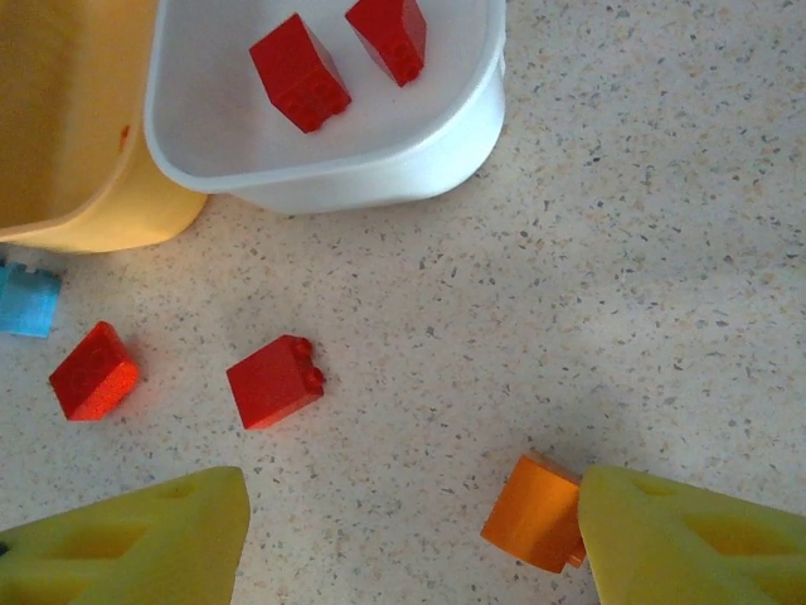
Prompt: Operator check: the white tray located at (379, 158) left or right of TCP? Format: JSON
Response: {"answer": "left"}

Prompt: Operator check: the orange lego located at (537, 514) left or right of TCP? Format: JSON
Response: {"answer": "right"}

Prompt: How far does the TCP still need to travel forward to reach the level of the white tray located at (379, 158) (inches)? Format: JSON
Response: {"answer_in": 4.3}

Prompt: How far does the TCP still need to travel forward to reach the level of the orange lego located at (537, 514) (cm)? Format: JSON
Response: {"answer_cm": 5.0}

